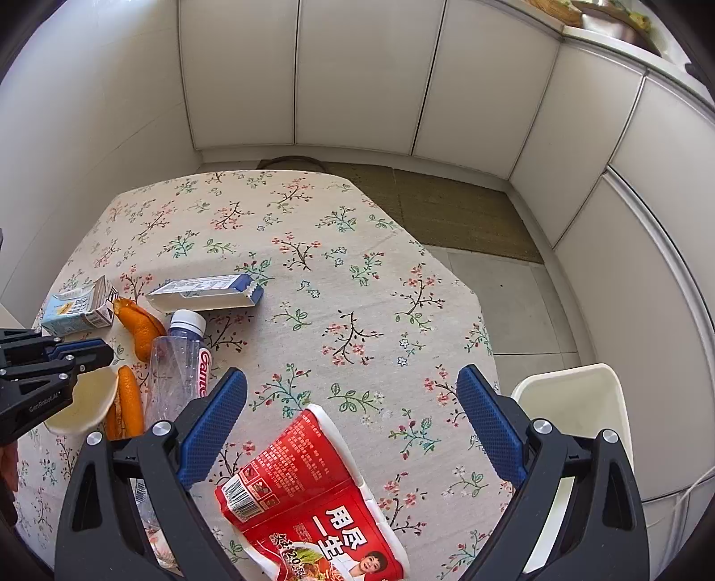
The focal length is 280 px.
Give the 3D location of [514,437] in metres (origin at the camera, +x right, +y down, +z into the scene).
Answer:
(0.048, 0.042, 0.063)

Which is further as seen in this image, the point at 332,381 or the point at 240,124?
the point at 240,124

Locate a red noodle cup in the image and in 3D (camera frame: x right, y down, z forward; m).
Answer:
(313,492), at (-0.024, 0.120, 0.136)

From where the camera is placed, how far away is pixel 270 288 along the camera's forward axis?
26.8 centimetres

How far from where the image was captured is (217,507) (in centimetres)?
14.6

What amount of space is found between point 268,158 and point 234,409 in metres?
1.002

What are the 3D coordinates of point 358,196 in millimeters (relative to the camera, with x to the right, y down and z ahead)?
(9, -136, 364)

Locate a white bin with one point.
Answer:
(595, 402)

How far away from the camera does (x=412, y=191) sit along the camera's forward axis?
33.78 inches

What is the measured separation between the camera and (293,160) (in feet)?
2.931

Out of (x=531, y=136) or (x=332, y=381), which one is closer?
(x=332, y=381)

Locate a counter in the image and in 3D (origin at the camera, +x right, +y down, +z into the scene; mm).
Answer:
(358, 250), at (7, -51, 309)

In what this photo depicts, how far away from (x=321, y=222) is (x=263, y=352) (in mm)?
177

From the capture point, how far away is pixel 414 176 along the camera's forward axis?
913mm

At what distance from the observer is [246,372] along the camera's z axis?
217 millimetres

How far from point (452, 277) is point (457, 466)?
203 mm

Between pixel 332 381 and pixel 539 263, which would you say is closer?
pixel 332 381

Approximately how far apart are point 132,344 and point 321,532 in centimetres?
24.2

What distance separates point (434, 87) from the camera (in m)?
0.634

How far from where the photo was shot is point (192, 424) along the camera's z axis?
6.8cm
